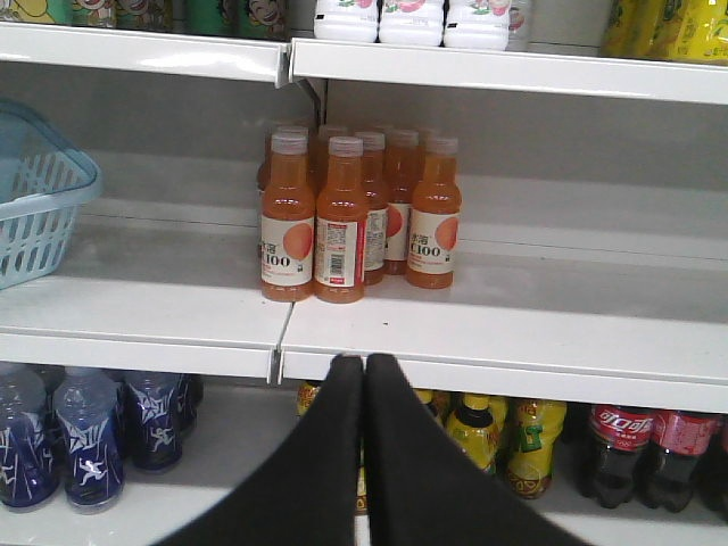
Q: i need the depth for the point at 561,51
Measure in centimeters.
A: 78.6 cm
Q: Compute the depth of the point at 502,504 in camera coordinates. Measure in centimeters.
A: 6.7 cm
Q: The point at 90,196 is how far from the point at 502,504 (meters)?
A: 0.725 m
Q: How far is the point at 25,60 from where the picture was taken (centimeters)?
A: 47.8 cm
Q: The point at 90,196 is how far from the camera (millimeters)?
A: 695 mm
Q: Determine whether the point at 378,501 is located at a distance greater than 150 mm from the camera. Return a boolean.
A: False
